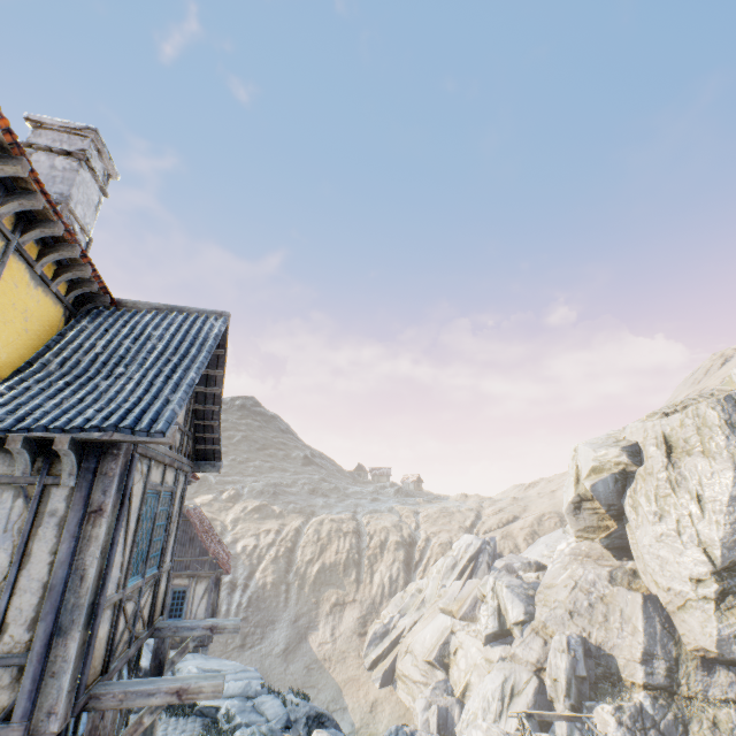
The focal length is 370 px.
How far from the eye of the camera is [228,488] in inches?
2876

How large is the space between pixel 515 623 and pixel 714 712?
11.6 metres

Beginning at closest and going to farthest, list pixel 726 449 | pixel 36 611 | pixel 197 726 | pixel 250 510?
1. pixel 36 611
2. pixel 197 726
3. pixel 726 449
4. pixel 250 510

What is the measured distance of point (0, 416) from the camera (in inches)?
171

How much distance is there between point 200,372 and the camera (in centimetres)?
609

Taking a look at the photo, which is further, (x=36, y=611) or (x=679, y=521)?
(x=679, y=521)

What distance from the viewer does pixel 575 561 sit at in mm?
30188

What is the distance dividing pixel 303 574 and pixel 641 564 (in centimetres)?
3633

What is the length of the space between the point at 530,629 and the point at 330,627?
69.0 ft

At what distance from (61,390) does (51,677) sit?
10.9 feet

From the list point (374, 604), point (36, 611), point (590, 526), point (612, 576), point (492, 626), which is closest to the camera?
point (36, 611)

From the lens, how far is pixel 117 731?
6039 millimetres

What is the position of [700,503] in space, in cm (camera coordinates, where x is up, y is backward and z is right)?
(-803, -2186, 1978)

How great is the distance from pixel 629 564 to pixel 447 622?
15711mm

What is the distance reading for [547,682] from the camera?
2323 cm

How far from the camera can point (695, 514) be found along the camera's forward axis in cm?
2192

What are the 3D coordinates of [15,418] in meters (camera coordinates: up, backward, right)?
(-0.59, -4.36, -4.17)

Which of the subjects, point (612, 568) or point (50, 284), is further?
point (612, 568)

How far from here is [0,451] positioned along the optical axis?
4.46m

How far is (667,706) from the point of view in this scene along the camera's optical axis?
19812 mm

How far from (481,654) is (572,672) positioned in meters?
7.75

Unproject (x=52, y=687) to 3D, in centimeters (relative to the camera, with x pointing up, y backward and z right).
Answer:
(-339, -391, -335)

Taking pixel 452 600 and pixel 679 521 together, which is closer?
pixel 679 521
